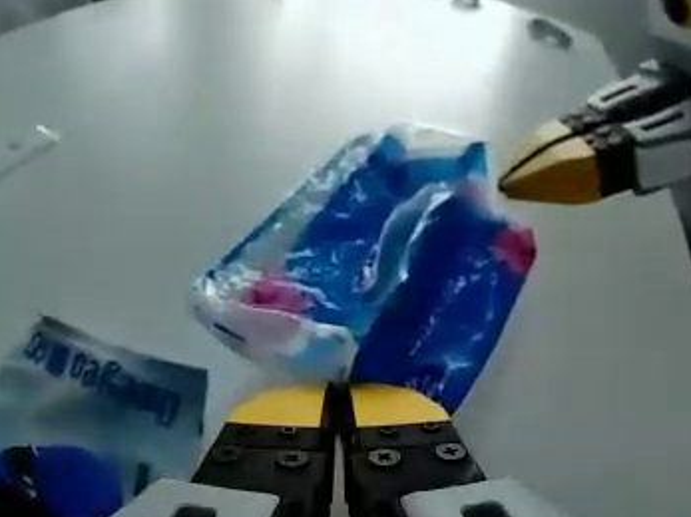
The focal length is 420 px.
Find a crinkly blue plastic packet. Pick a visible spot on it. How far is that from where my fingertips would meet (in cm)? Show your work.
Where the fingertips would meet: pixel (318, 363), depth ≈ 12.4 cm
Crinkly blue plastic packet: pixel (371, 255), depth ≈ 15.4 cm
Forward = object depth - fingertip depth = 15.4 - 12.4 = 3.0 cm
Right of the fingertips ≈ 1.9 cm
Down from the fingertips ≈ -3.0 cm
Straight-line distance = √(forward² + right² + down²) = √(3.0² + 1.9² + (-3.0)²) = 4.6 cm
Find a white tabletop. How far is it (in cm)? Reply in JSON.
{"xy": [106, 130], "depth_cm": 35.3}
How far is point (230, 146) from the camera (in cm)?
34.9
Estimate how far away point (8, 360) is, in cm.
15.2
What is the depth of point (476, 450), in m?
0.162
